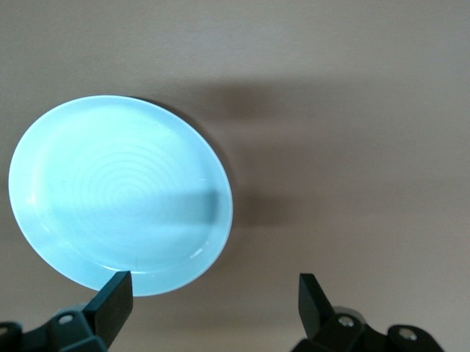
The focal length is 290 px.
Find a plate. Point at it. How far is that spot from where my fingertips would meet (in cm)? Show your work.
Where the fingertips would meet: at (218, 280), depth ~ 16.4 cm
Plate: at (118, 187), depth ~ 25.1 cm
Forward = object depth - fingertip depth = 25.1 - 16.4 = 8.7 cm
Right of the fingertips ~ -9.4 cm
Down from the fingertips ~ -5.1 cm
Straight-line distance = sqrt(forward**2 + right**2 + down**2) = sqrt(8.7**2 + (-9.4)**2 + (-5.1)**2) = 13.8 cm
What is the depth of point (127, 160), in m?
0.24
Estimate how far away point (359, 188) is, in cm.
25.6
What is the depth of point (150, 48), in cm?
21.8
